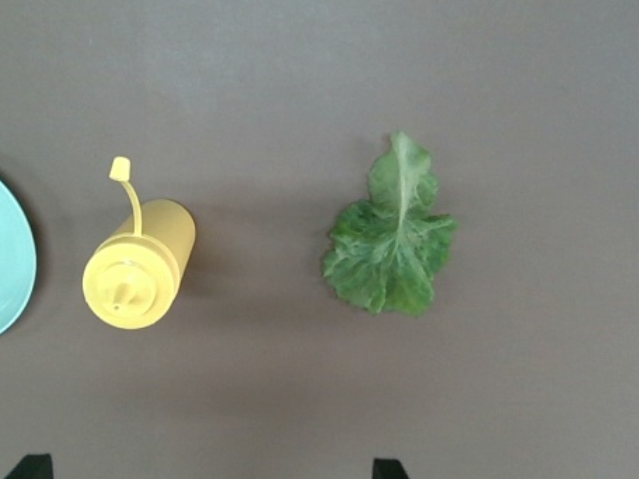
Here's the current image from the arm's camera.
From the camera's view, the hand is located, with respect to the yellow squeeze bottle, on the right.
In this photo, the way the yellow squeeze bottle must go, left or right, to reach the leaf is right.
